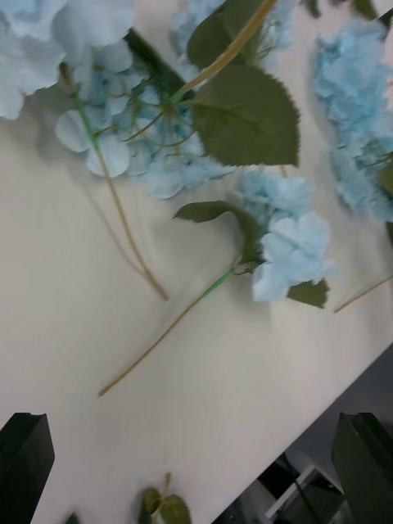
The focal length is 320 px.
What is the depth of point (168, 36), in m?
0.349
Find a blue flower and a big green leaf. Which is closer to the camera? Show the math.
Blue flower: pixel (288, 251), depth ≈ 28.6 cm
Big green leaf: pixel (318, 295), depth ≈ 38.1 cm
Compare the depths: 28.6 < 38.1
Answer: blue flower
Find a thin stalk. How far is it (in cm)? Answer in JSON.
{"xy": [227, 275], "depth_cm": 37.1}
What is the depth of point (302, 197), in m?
0.317
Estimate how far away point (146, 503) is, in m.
0.308
